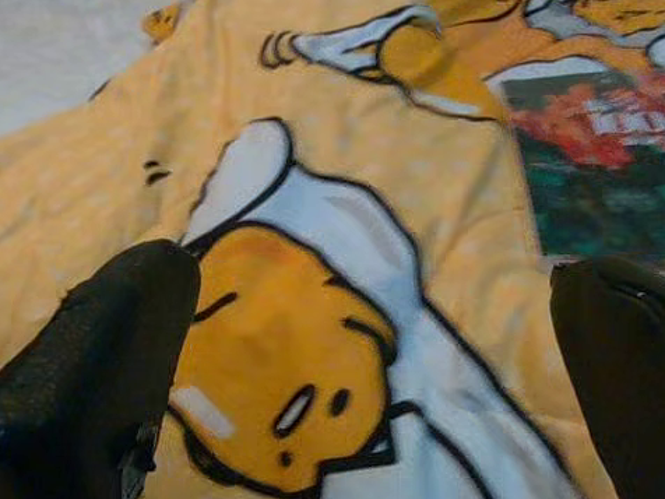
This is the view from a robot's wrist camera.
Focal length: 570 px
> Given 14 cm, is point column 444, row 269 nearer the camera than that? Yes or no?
No
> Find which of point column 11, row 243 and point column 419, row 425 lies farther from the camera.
It's point column 11, row 243.
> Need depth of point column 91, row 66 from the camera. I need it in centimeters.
Close to 62.6 cm.
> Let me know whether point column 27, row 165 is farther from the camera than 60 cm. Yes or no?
No
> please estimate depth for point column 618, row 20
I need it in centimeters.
Point column 618, row 20 sits about 52.5 cm away.
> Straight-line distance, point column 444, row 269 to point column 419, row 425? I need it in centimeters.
I'd say 8.3 cm.
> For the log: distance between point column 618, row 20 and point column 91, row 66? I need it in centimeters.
Around 54.4 cm.
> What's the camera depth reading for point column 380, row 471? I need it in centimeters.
24.0 cm or so.
